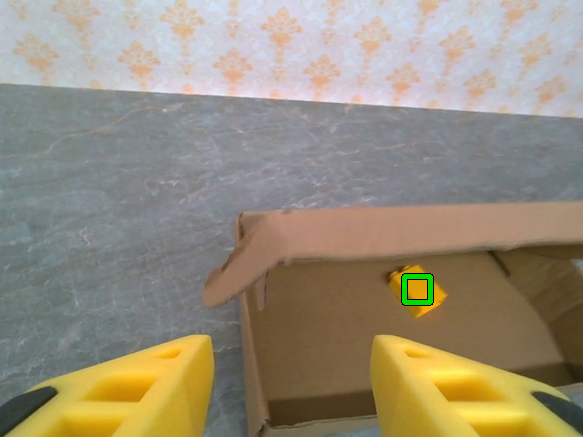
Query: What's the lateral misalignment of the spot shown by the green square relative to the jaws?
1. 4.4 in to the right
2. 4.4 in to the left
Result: 1
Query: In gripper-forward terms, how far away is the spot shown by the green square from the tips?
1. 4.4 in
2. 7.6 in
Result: 2
